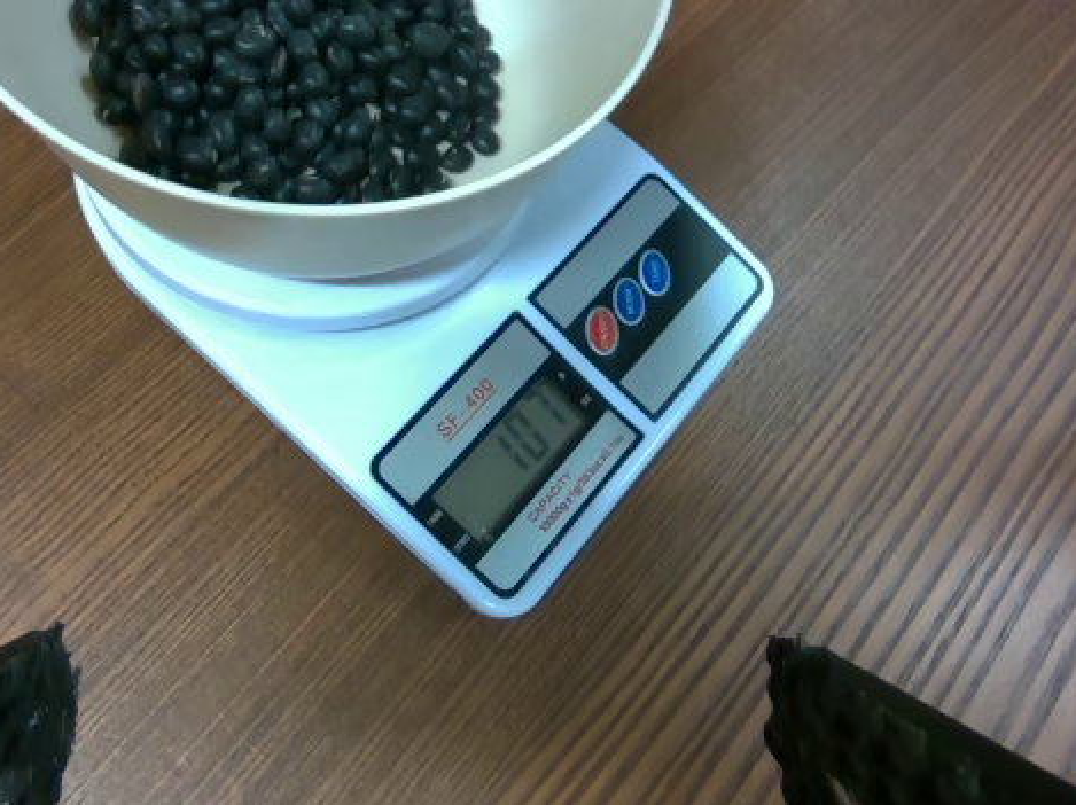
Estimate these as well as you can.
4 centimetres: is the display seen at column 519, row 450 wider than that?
nope
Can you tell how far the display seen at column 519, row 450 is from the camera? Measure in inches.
8.7 inches or so.
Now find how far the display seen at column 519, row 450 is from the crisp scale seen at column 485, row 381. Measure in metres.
approx 0.023 metres
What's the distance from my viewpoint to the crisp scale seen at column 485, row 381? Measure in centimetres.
It's about 22.3 centimetres away.
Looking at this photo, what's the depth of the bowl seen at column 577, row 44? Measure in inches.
The depth is 8.1 inches.
